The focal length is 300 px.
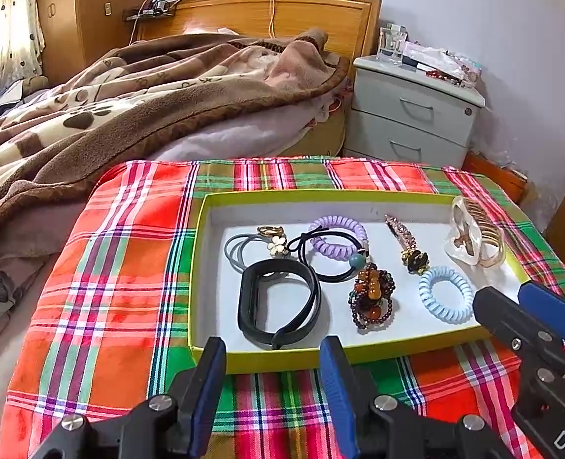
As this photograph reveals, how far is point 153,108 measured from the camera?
0.470 metres

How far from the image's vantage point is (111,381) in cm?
15.0

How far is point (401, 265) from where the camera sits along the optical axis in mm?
246

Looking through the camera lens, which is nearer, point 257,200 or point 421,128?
point 257,200

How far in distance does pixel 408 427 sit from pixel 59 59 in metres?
2.348

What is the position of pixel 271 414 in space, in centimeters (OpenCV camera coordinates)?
(-0.6, 10.4, 14.7)

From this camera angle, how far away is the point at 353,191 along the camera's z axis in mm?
274

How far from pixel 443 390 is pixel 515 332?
9.4 cm

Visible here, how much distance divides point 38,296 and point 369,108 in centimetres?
92.7

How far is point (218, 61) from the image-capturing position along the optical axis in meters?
0.944

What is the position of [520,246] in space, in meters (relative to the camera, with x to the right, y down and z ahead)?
(0.290, 0.010, 0.286)

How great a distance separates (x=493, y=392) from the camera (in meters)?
0.156

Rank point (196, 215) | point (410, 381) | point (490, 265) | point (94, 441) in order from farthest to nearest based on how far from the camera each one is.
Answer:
point (196, 215) → point (490, 265) → point (410, 381) → point (94, 441)

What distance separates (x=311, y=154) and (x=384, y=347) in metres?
0.721

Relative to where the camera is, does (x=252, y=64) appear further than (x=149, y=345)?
Yes

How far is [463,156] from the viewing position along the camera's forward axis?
78.2 centimetres

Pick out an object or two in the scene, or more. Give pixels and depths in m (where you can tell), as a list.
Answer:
- black band (279,304)
- tray (197,273): 0.197 m
- beaded bracelet (371,297)

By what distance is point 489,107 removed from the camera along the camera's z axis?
3.224 ft
